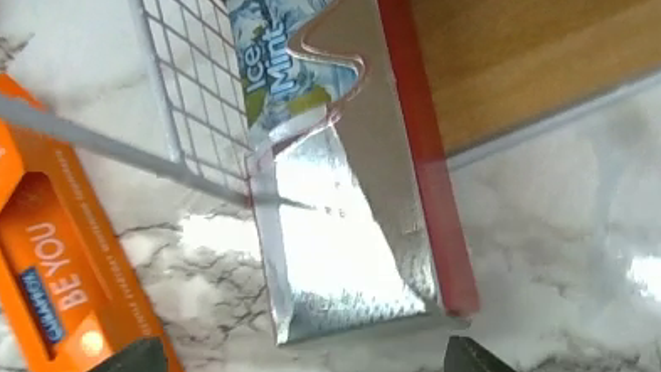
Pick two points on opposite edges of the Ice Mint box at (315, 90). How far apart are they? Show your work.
Physical span: about 5.5 cm
Opposite edges: (244, 103), (425, 72)
Apparent span = sqrt((425 - 244)^2 + (103 - 72)^2) = 184 px
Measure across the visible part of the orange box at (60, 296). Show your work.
Physical span: about 4.8 cm
Opposite edges: (9, 322), (128, 263)
Apparent span = sqrt((128 - 9)^2 + (322 - 263)^2) = 133 px
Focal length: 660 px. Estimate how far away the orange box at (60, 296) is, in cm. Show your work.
Distance = focal length * physical span / apparent span = 660 * 4.8 / 133 = 23.8 cm
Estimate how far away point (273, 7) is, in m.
0.18
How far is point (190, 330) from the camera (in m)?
0.25
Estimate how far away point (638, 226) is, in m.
0.20
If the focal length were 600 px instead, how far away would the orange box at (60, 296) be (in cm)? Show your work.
Distance = focal length * physical span / apparent span = 600 * 4.8 / 133 = 21.7 cm
